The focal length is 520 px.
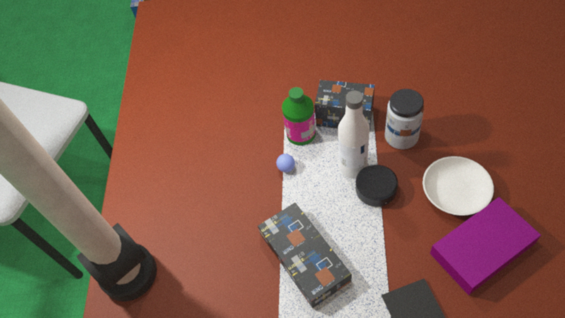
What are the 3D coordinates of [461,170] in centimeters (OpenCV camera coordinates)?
(37.1, 2.4, 107.2)

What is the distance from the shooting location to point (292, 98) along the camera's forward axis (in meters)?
1.055

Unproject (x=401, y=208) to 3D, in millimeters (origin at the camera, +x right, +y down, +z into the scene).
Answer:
(242, 100, 1049)

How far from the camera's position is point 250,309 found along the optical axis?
3.176ft

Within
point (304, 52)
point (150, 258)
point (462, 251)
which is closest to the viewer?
point (462, 251)

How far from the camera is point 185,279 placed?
1.015 metres

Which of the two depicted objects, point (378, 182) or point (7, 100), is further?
point (7, 100)

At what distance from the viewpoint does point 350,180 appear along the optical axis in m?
1.096

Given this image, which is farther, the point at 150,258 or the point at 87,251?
the point at 150,258

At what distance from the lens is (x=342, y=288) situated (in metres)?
0.969

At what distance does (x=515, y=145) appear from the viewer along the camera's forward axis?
1103 mm

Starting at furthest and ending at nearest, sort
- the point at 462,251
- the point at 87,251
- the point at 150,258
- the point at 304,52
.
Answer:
the point at 304,52
the point at 150,258
the point at 462,251
the point at 87,251

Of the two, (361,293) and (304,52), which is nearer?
(361,293)

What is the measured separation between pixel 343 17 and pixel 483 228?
2.240 feet

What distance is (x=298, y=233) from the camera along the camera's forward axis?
0.998m

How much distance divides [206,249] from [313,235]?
22.1 cm

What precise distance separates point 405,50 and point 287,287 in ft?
2.186

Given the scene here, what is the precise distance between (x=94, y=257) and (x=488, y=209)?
0.724 metres

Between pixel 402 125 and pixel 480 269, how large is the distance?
1.032 ft

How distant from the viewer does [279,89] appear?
1258 mm

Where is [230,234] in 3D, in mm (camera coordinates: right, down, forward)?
(-106, 154, 1058)

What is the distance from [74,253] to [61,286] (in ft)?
0.404

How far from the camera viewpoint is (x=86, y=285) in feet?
5.797
